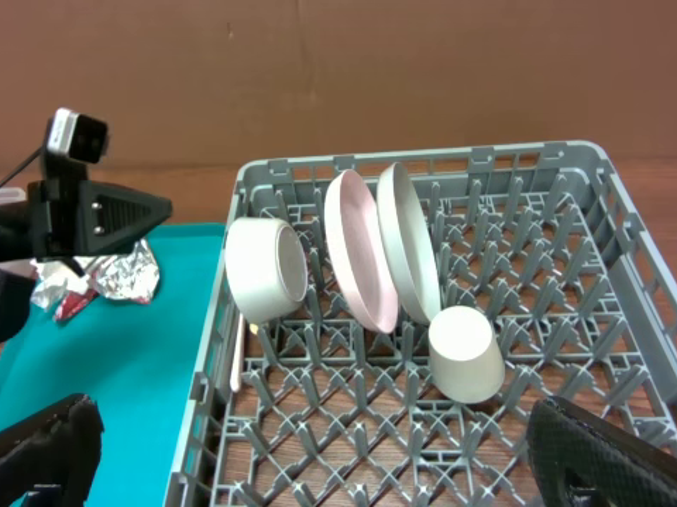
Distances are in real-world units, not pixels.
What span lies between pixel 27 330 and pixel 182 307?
22.9 cm

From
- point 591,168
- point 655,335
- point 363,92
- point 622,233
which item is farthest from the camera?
point 363,92

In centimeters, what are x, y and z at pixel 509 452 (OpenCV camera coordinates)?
(16.9, 19.8, 46.3)

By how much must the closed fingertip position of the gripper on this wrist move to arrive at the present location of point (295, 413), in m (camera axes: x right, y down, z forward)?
(-0.042, 0.140, 0.401)

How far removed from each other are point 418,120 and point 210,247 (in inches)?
14.79

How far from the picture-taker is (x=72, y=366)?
0.58 meters

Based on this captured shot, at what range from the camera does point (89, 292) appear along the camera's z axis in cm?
62.8

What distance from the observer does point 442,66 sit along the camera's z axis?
2.126 ft

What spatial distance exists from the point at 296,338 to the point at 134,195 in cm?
25.8

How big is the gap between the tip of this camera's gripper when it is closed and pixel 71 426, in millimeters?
46

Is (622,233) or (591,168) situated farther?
(591,168)

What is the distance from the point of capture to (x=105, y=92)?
714 millimetres

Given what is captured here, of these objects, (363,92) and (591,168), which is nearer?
(591,168)

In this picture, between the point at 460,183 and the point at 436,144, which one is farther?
the point at 436,144

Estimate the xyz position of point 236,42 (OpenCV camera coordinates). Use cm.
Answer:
(-14.6, -30.0, 63.9)

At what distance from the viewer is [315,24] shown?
614 millimetres

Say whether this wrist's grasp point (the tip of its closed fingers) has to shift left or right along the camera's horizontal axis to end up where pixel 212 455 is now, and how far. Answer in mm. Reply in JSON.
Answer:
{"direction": "left", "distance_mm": 122}

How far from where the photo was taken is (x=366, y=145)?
2.490 ft

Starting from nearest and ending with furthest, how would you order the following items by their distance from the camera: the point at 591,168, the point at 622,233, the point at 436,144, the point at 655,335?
the point at 655,335
the point at 622,233
the point at 591,168
the point at 436,144

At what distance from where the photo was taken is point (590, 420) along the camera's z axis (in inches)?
3.15

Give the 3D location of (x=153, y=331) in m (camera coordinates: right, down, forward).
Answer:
(-0.253, 0.106, 0.607)

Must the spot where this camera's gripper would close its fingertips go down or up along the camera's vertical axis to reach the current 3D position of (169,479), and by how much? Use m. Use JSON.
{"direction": "down", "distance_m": 0.165}

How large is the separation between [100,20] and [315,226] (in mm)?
422

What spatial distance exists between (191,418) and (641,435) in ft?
1.43

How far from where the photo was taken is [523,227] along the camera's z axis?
614 mm

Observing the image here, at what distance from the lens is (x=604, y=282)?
0.53 metres

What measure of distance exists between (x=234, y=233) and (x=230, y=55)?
335 millimetres
